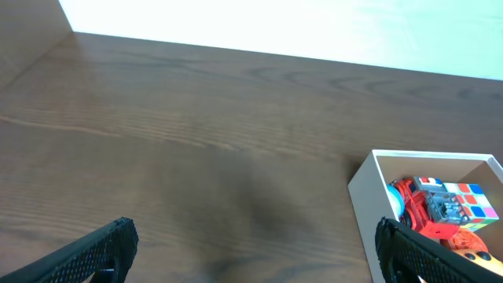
how far left-right is the colour cube seen at 481,212 relative to the hand
Answer in a sentence.
Measured sideways from the fingers, the position of the colour cube seen at 481,212 is 12 inches right.

The colour cube seen at 481,212 is how far from the camera? Answer in a sentence.
The z-distance from the camera to the colour cube seen at 481,212 is 14 inches.

